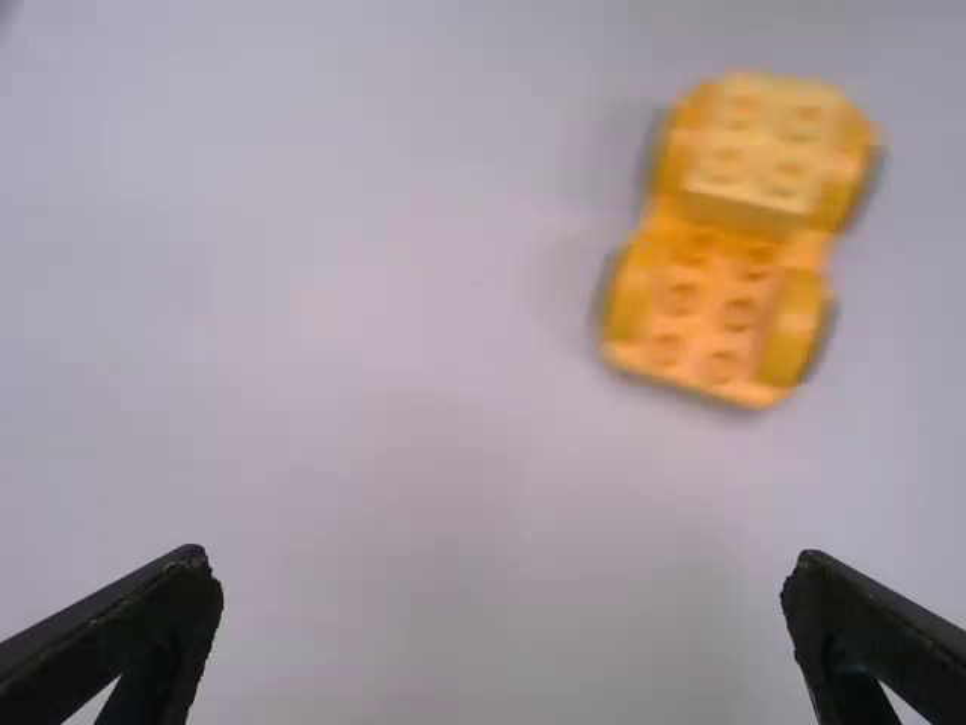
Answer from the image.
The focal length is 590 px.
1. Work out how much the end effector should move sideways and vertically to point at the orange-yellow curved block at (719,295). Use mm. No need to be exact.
Approximately 65 millimetres to the right and 16 millimetres up.
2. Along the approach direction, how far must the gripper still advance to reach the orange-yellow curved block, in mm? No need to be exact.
That'd be 94 millimetres.
